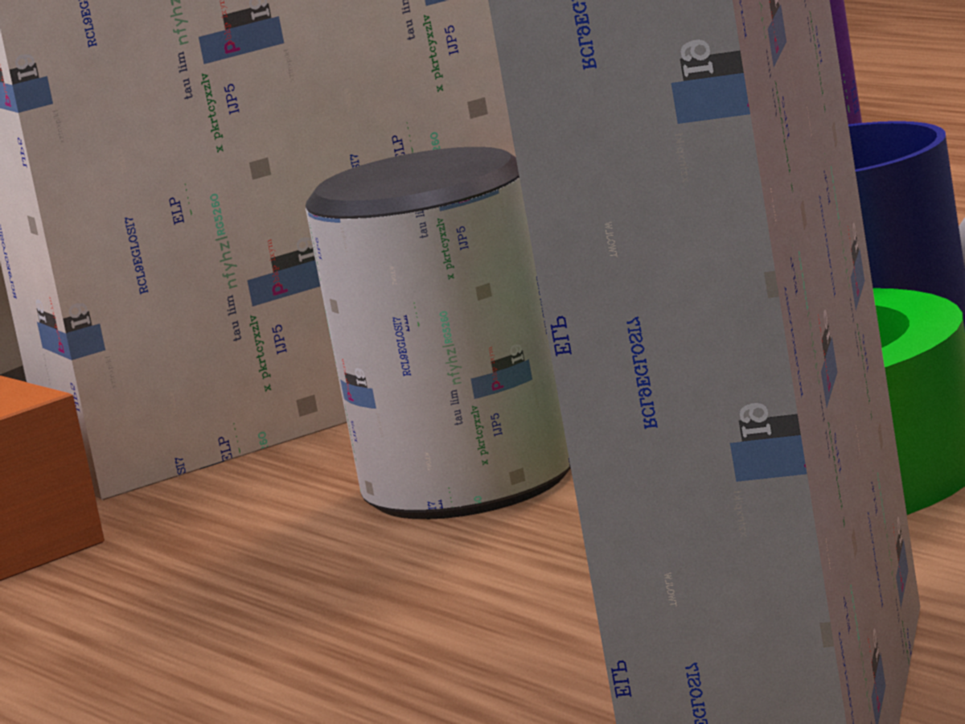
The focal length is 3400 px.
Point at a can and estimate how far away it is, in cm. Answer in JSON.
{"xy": [438, 332], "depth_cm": 110.2}
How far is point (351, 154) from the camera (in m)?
1.239
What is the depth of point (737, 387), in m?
0.769
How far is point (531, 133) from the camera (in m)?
0.761
